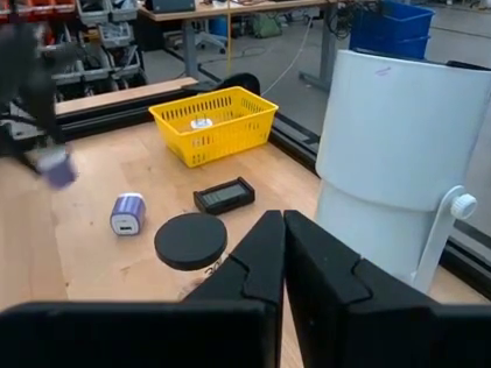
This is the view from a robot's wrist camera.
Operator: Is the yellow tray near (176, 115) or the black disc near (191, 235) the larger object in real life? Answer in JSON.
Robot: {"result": "yellow tray"}
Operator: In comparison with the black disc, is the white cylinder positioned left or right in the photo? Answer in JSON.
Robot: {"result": "right"}
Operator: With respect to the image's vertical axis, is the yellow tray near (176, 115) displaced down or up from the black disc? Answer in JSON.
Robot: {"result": "up"}
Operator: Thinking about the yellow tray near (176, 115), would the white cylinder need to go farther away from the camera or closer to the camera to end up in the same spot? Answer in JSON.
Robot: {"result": "farther"}
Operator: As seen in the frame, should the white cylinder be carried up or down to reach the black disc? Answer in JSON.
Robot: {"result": "down"}
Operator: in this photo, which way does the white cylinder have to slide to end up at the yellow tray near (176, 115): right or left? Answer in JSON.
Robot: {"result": "left"}
